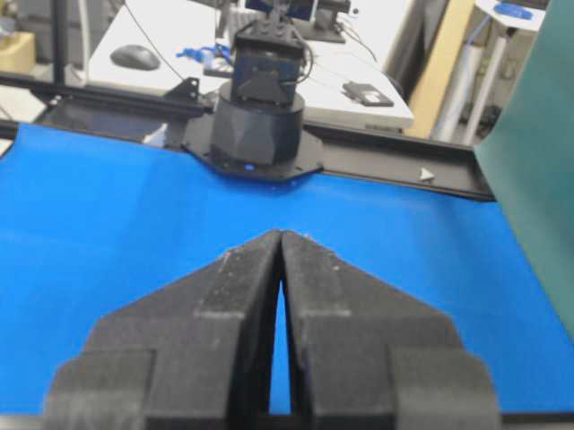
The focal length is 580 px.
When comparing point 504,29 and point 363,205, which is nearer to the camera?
point 363,205

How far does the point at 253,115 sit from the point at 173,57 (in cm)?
55.6

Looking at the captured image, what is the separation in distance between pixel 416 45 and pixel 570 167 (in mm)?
1804

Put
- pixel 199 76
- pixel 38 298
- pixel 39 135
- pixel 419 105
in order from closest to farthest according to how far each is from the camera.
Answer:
pixel 38 298, pixel 39 135, pixel 199 76, pixel 419 105

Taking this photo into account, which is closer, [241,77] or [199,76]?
[241,77]

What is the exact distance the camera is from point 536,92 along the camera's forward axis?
0.813 metres

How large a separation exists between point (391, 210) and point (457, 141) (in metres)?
1.932

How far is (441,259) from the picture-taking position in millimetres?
693

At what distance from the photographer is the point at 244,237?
2.175 ft

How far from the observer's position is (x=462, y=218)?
0.782 meters

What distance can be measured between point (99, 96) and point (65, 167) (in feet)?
0.713

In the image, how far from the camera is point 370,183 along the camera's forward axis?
2.657 ft

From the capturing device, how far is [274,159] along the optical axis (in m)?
0.784

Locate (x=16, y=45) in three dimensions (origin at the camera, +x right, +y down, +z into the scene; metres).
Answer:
(-1.165, -0.782, 2.546)

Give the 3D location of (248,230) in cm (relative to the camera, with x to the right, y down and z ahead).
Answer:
(-4.0, 0.8, 67.6)

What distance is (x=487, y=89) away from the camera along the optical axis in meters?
2.205

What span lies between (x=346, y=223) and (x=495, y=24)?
208.1cm

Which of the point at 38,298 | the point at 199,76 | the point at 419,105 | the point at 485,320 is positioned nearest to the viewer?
the point at 38,298

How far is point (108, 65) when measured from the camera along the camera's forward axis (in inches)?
44.50

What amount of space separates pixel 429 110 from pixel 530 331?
1993mm

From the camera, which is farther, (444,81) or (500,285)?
(444,81)

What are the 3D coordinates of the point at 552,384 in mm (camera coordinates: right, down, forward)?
(256, 153, 554)

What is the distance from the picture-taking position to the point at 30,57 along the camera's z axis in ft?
8.829
